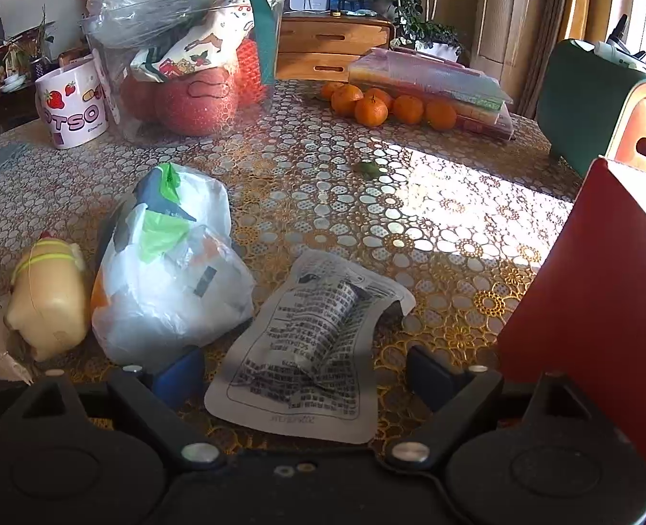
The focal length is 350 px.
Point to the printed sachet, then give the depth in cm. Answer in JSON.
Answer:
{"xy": [310, 352], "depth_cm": 14.8}

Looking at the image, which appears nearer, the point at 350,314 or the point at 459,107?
the point at 350,314

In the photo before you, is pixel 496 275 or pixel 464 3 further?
pixel 464 3

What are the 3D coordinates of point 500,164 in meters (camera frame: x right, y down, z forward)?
(0.180, -0.099, 0.320)

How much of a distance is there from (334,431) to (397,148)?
27.0 cm

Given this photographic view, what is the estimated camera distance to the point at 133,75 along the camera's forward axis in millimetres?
283

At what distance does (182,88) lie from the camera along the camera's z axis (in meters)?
0.29

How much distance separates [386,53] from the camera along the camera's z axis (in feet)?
1.39

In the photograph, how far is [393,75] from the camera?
366mm

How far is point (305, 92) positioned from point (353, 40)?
1158 mm

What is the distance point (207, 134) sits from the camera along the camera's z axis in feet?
1.08

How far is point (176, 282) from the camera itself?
14.6cm

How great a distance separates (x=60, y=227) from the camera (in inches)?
9.01

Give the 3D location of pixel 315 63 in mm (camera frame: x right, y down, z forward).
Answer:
(-24, -875, 1403)

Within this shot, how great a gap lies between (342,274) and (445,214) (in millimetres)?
112

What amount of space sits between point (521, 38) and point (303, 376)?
1627 millimetres

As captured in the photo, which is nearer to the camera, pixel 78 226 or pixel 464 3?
pixel 78 226

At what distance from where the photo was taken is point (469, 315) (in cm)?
18.6
